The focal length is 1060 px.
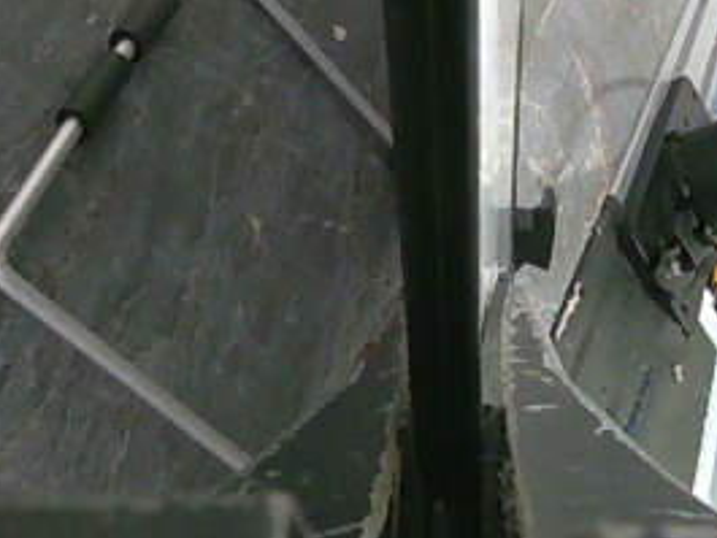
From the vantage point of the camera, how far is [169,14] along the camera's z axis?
1.017 ft

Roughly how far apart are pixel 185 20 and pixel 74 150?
0.220 feet

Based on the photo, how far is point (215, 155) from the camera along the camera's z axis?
1.025 feet

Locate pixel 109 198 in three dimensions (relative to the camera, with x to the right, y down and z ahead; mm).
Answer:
(-63, -18, 278)

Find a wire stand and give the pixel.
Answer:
(39, 182)

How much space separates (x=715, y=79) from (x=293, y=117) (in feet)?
1.57

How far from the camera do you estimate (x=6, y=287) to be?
247 millimetres

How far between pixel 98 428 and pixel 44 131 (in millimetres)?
74

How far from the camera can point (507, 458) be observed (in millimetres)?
89

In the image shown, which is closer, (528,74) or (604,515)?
(604,515)

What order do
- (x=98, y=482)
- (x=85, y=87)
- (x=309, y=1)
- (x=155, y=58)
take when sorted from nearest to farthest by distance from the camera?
(x=98, y=482) < (x=85, y=87) < (x=155, y=58) < (x=309, y=1)

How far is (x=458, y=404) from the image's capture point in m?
0.09

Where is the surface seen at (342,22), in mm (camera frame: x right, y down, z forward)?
(-6, -90, 384)

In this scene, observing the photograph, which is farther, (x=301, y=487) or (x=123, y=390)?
(x=123, y=390)

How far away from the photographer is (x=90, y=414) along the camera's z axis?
255 millimetres

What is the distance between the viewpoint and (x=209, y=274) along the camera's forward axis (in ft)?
0.97

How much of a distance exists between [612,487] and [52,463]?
186mm

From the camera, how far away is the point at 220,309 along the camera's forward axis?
29.7 cm
